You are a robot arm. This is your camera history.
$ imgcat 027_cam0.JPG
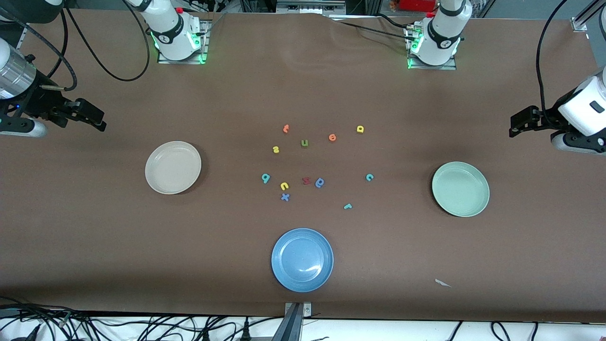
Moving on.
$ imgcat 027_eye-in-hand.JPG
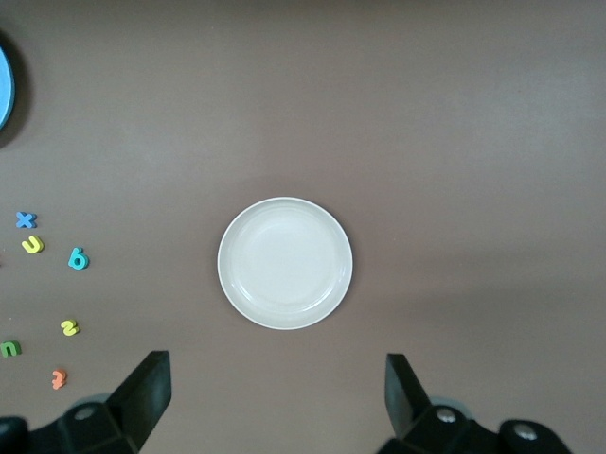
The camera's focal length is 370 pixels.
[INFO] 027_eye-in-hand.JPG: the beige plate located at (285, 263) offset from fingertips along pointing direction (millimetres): 392
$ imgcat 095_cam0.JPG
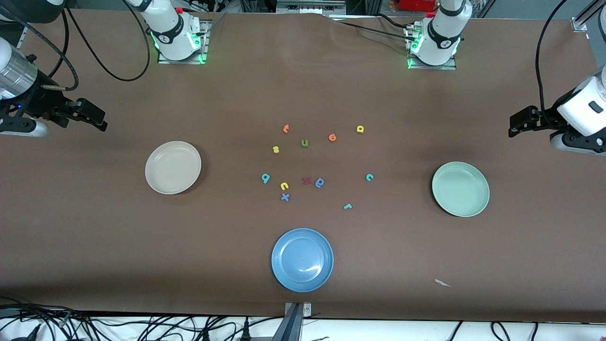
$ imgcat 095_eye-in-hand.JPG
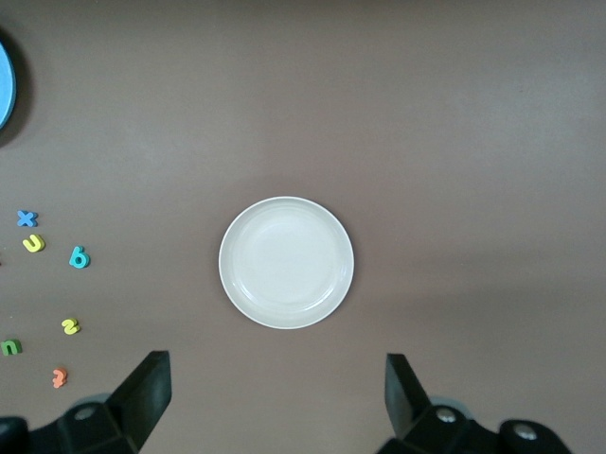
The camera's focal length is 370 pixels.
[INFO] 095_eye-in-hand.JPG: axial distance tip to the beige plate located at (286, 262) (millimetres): 391
